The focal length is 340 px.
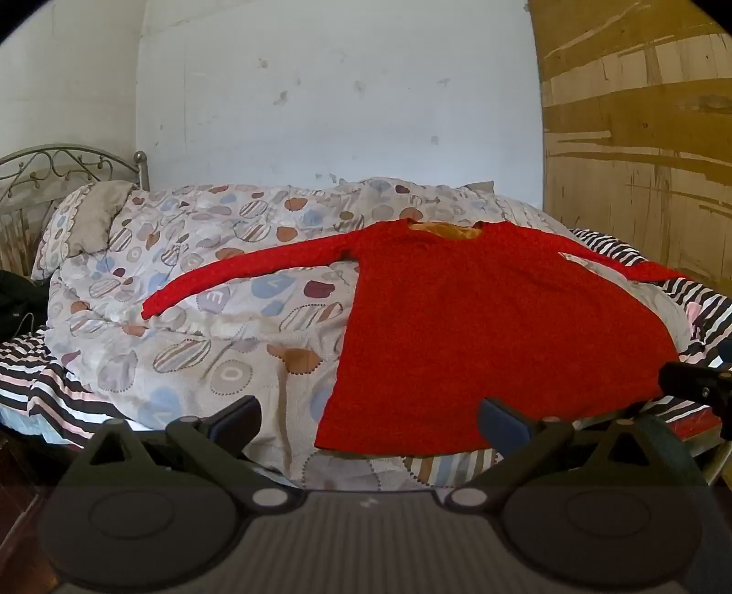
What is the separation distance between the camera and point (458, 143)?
60.49 inches

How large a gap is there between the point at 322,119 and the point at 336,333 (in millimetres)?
1553

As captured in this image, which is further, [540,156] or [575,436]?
[540,156]

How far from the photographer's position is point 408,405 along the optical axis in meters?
0.276

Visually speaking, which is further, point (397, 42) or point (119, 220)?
point (397, 42)

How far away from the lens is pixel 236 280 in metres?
0.527

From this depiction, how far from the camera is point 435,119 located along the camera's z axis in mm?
1492

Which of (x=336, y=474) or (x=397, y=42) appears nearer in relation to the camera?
(x=336, y=474)

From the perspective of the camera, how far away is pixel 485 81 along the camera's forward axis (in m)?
1.375

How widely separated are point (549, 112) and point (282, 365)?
1.806 meters

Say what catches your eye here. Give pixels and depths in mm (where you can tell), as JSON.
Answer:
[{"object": "pillow", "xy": [87, 224], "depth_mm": 693}, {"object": "red long-sleeved garment", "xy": [481, 329], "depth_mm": 336}, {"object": "patterned duvet", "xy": [207, 297], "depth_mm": 487}, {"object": "wooden panel", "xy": [641, 137]}]

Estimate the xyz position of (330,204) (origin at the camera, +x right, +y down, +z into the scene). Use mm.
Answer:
(-99, -286, 826)

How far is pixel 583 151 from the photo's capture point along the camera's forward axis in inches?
44.13

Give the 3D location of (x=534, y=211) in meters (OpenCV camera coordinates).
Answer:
(0.480, -0.308, 0.871)

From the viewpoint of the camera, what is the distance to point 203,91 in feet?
4.690

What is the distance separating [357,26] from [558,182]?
1.324m

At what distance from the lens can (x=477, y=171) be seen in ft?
5.213

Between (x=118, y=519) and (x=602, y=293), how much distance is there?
477 millimetres
